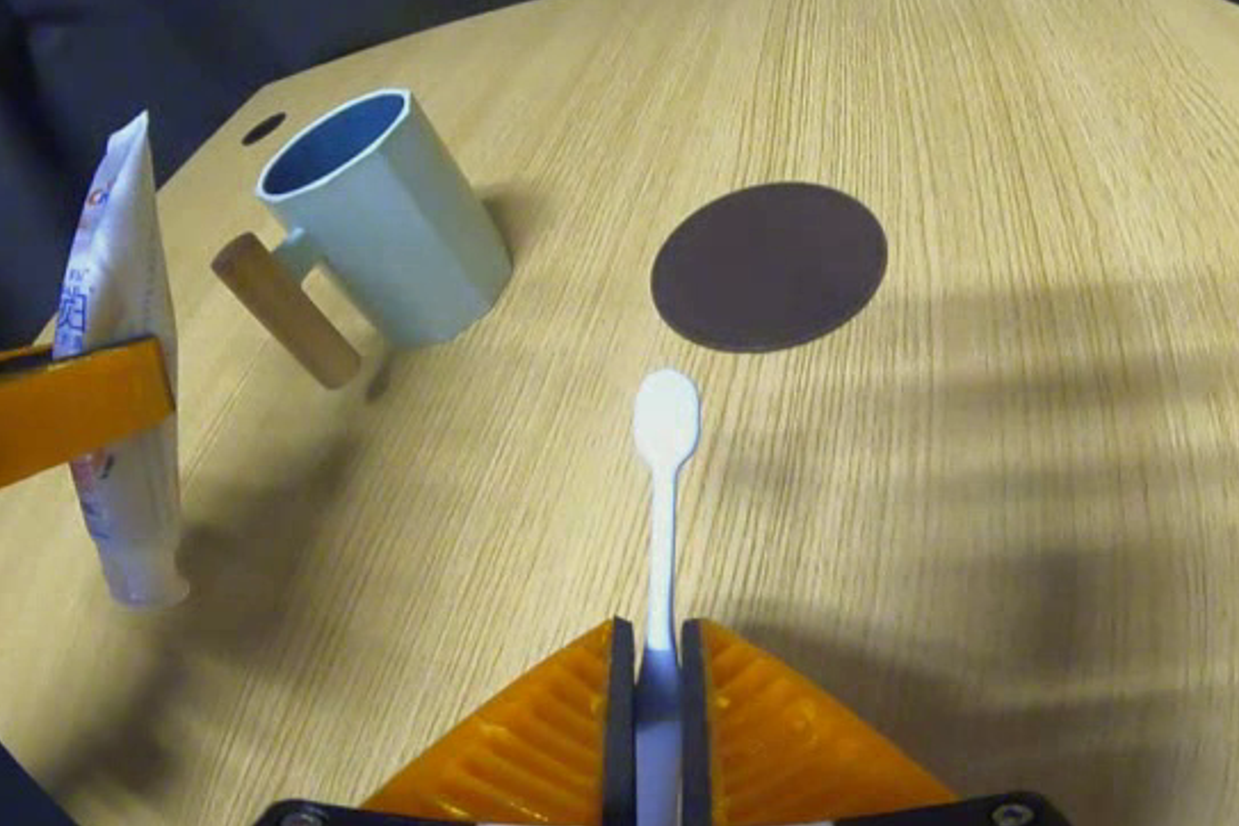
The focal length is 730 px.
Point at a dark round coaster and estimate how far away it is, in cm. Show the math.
Location: (765, 274)
Edges: (653, 266), (884, 266)
Span in the image = 884 - 653 = 231 px
True span ≈ 8.6 cm
Distance = focal length × true span / span in the image = 730 × 8.6 / 231 = 27.2 cm
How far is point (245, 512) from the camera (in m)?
0.256
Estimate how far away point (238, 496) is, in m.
0.263
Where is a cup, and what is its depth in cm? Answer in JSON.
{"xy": [370, 195], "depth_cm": 24.0}
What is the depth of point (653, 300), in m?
0.265
